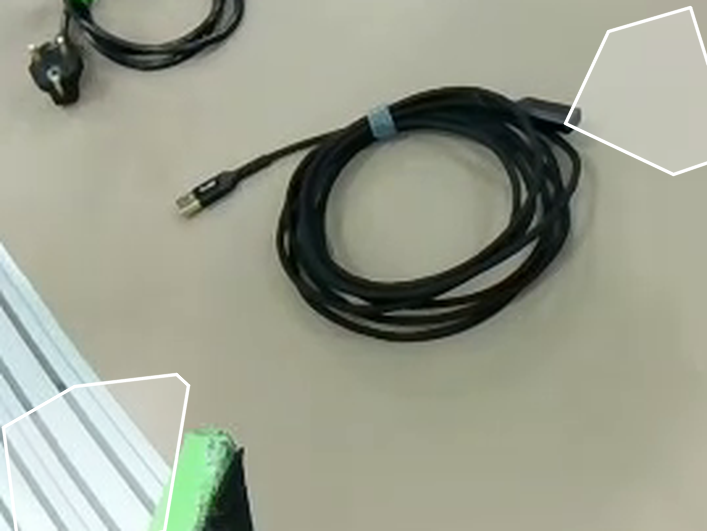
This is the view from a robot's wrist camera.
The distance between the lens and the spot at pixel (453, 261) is 18.4 inches.
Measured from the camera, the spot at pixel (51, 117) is 24.0 inches away.
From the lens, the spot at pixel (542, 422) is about 16.3 inches away.
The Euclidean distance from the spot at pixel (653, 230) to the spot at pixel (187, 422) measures 9.7 inches.
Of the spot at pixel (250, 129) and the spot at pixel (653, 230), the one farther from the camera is the spot at pixel (250, 129).
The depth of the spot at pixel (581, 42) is 20.3 inches.
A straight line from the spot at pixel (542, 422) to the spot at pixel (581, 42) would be 8.9 inches long.
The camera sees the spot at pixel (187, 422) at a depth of 18.3 inches.
